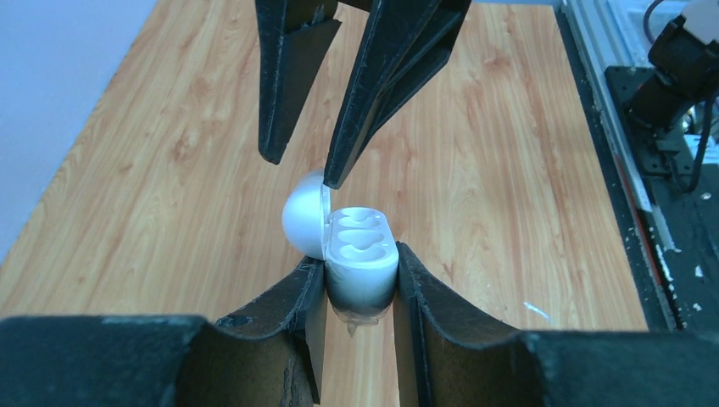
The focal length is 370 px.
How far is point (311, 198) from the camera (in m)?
0.12
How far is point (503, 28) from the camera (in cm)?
61.6
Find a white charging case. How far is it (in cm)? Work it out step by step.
Position in the image: (345, 237)
Opposite edges: (303, 178), (388, 305)
Span in pixels = √((388 - 303)² + (305 - 178)²) = 153 px
True span ≈ 5.1 cm
Depth = focal length · true span / span in pixels = 370 · 5.1 / 153 = 12.3 cm
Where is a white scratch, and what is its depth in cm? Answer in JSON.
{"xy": [532, 309], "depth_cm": 38.4}
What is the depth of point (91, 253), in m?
0.41
